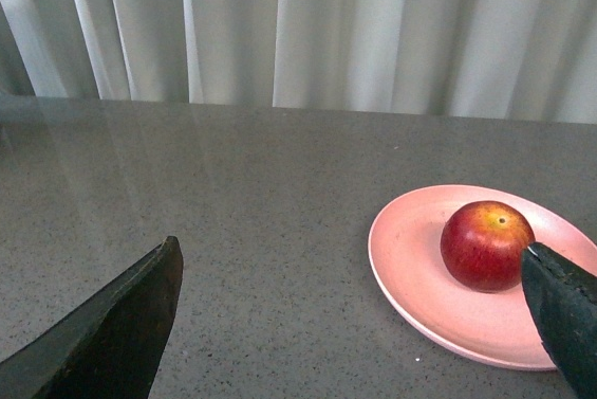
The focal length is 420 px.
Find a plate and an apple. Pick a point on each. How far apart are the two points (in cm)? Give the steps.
Plate: at (444, 302), depth ≈ 37.8 cm
Apple: at (486, 234), depth ≈ 35.7 cm
Gap across the image ≈ 7.1 cm
Depth gap = 37.8 − 35.7 = 2.1 cm
Straight-line distance = √(gap across the image² + depth gap²) = √(7.1² + 2.1²) = 7.4 cm
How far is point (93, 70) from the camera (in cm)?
74.4
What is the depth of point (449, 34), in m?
0.66
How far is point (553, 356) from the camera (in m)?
0.09
